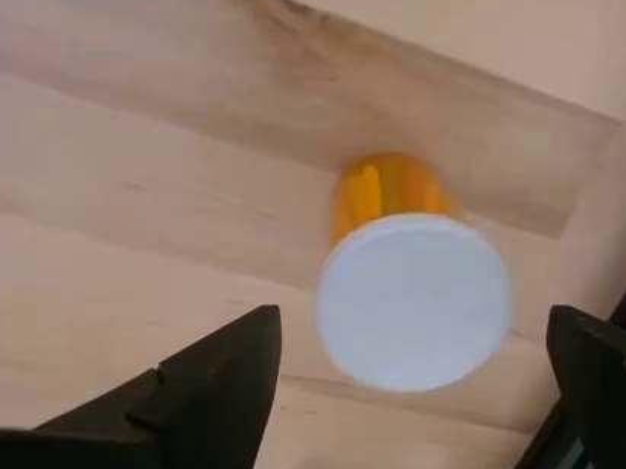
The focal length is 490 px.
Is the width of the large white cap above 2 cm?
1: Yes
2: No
1
